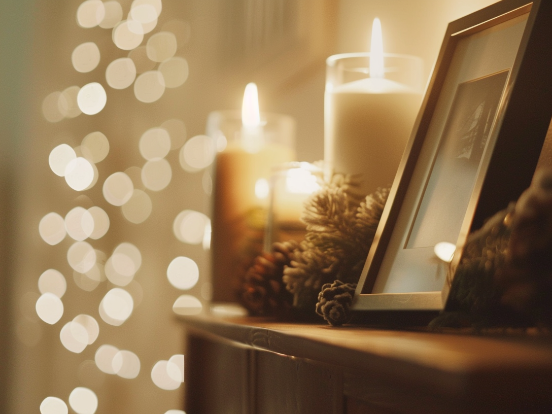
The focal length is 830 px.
**Question:** What is the distance between the camera and the frosted pine cone @ (336,302), in meters? Answer in JSON.
**Answer:** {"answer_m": 0.512}

**Question:** Which one is closer up, the beige pillar candle @ (239,187) or the white pillar candle @ (370,111)? Answer in JSON.
**Answer:** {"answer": "white pillar candle"}

**Question:** Check whether the distance from the camera to the small votive candle @ (289,201) is below 0.4 m. Answer in JSON.
**Answer:** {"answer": false}

**Question:** Estimate the camera's range to pixel (350,36). (in meters) Answer in JSON.
**Answer:** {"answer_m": 0.846}

**Question:** Along the viewing direction, how far away is pixel (488,21), in meters? Answer in JSON.
**Answer:** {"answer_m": 0.507}

**Question:** Say the depth of pixel (309,285). (in meters) Answer in JSON.
**Answer:** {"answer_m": 0.550}

**Question:** How far into the scene is pixel (534,249), counting from the camera, in meters? Answer in JSON.
**Answer:** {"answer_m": 0.378}

